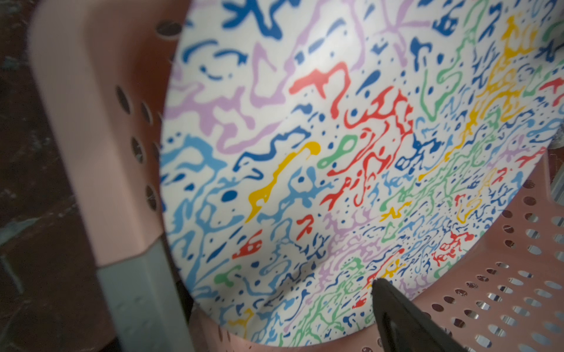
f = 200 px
Operator: is the surface at (514,164) behind the surface at (397,66) depth-wise
Robot: Yep
Operator: What depth would a depth sensor at the camera report for the surface at (246,295)?
Robot: 98mm
Operator: what depth is the surface at (416,211) at
Robot: 126mm
Operator: From the camera, how far is the surface at (476,201)?
Robot: 145mm
Operator: Guess how far the surface at (187,283) is from the lens.
Robot: 77mm
Operator: Estimate the camera's range to the surface at (457,34).
Robot: 78mm
Operator: Compute the norm of the vector from the surface at (187,283) to the surface at (397,66).
Robot: 113mm
